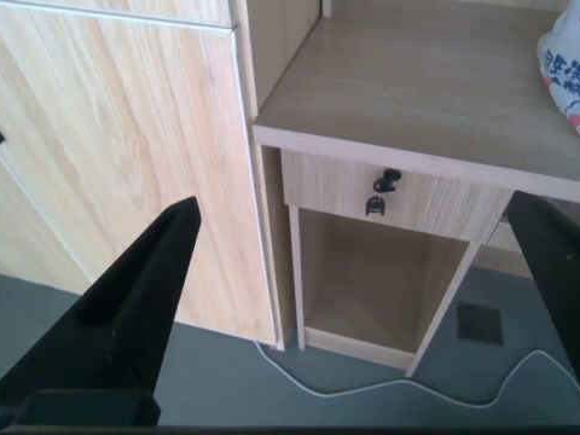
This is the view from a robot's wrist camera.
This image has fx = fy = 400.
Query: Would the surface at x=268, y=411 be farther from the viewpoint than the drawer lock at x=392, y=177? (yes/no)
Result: Yes
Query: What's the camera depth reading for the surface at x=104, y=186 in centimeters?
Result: 67.2 centimeters or so.
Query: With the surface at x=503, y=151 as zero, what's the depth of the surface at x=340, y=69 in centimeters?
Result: 12.5 centimeters behind.
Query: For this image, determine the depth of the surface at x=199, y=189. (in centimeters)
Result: The camera is 60.7 centimeters from the surface at x=199, y=189.
